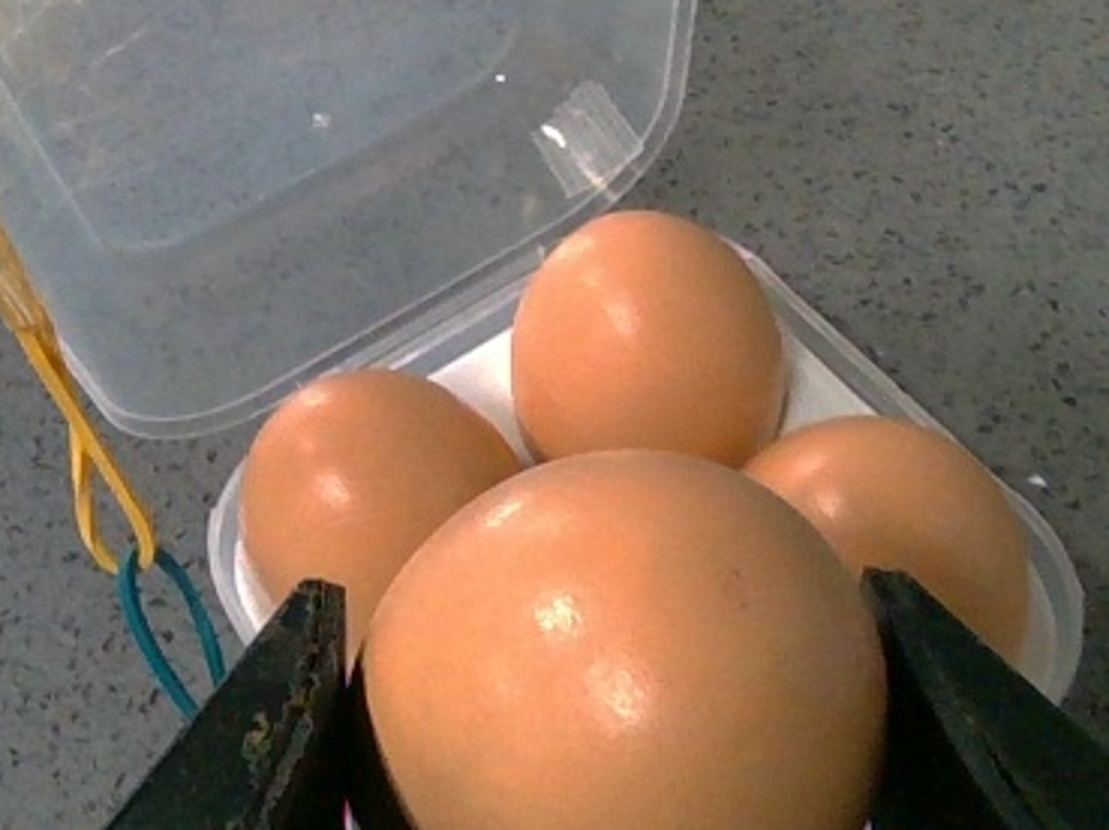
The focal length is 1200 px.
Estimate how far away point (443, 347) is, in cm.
18.7
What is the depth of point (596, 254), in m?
0.16
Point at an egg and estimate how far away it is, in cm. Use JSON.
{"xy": [617, 678], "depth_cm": 8.0}
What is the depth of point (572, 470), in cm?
9.4
